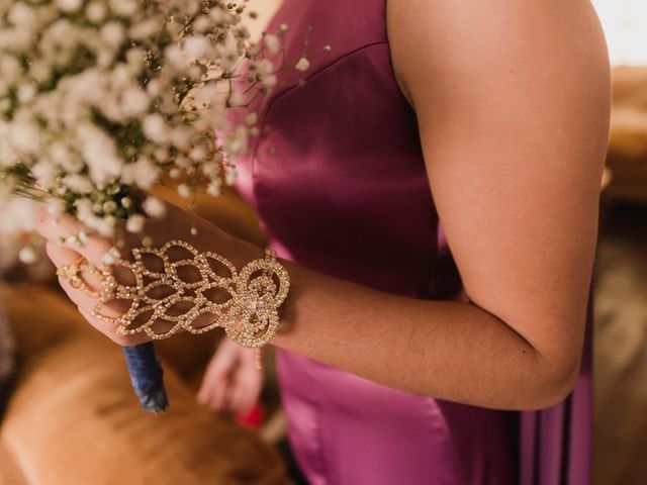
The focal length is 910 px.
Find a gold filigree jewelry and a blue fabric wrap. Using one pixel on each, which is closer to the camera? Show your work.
Gold filigree jewelry: at (187, 293), depth ≈ 58.5 cm
Blue fabric wrap: at (147, 377), depth ≈ 66.3 cm
Depths: 58.5 < 66.3
Answer: gold filigree jewelry
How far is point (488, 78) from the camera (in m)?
0.553
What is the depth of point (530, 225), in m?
0.579
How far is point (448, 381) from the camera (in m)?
0.635
